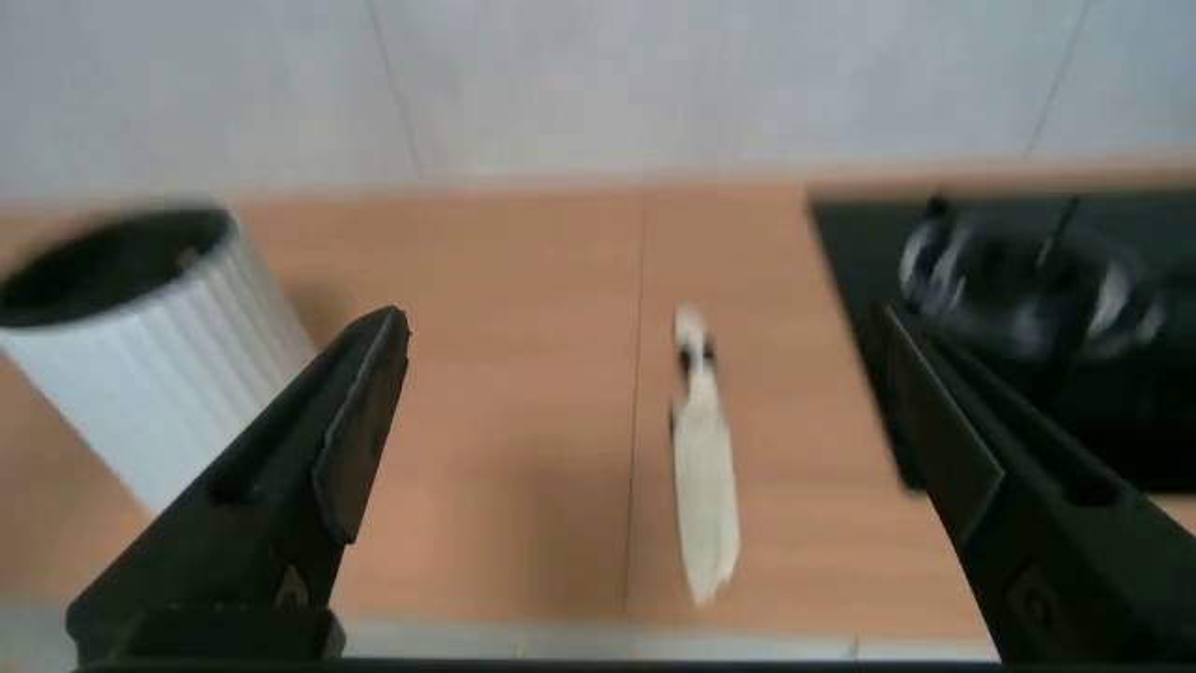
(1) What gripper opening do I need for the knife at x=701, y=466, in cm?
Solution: 4.3 centimeters.
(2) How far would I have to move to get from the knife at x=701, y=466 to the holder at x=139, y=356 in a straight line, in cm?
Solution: 35.8 centimeters.
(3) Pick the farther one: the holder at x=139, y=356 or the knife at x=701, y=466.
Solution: The knife.
